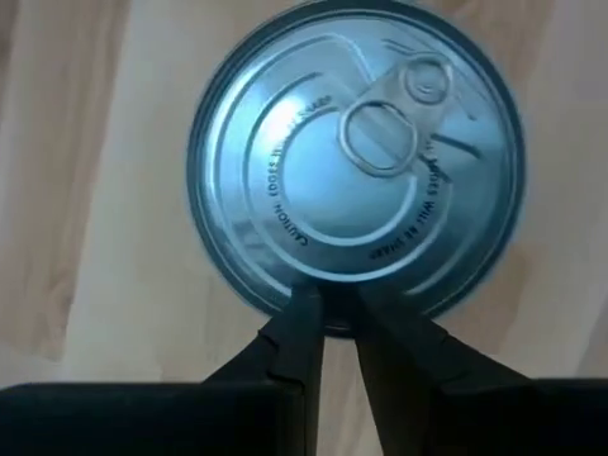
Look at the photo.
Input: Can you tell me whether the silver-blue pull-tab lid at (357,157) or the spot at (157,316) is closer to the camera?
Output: the silver-blue pull-tab lid at (357,157)
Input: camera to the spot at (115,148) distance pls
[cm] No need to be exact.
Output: approximately 14 cm
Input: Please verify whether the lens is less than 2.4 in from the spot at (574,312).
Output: nope
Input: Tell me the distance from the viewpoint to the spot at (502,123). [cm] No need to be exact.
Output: approximately 10 cm
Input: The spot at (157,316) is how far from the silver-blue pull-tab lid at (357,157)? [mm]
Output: approximately 89 mm
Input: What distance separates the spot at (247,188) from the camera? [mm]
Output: approximately 109 mm
